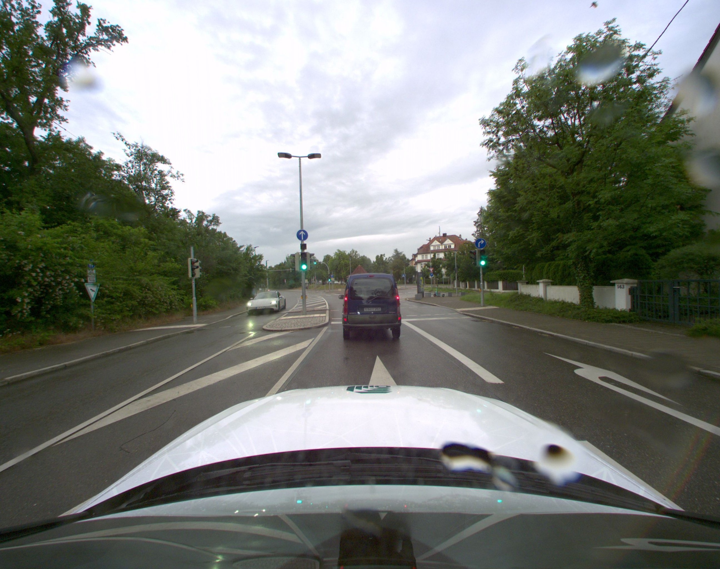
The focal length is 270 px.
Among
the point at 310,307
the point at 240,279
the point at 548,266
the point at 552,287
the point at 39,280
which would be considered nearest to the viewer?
the point at 39,280

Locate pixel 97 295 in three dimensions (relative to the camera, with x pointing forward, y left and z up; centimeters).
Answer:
(1142, 1133, -52)

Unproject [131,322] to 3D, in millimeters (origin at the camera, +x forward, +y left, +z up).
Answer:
(13042, 11323, -1880)

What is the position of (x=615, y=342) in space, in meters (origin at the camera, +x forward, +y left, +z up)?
(5.91, -5.50, -1.30)

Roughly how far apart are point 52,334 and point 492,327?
14.8 meters

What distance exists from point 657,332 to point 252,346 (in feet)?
33.5

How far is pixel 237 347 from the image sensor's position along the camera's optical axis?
23.5 feet

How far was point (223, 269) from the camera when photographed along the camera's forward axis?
927 inches

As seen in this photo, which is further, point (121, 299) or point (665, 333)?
point (121, 299)

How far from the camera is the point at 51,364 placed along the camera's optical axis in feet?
20.2

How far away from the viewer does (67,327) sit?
10236 millimetres

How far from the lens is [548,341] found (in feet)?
22.1

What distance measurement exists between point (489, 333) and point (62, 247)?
1408cm

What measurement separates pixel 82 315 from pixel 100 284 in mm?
1428

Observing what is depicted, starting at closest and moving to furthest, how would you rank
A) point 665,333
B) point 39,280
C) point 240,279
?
point 665,333, point 39,280, point 240,279

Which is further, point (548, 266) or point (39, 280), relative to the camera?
point (548, 266)

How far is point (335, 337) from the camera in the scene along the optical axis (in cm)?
725

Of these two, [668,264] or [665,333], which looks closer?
[665,333]

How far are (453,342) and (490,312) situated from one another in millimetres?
6341

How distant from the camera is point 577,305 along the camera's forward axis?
10100mm

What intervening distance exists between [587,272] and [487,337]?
5143mm

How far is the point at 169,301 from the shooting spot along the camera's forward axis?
15570 millimetres

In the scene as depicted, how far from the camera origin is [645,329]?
696cm
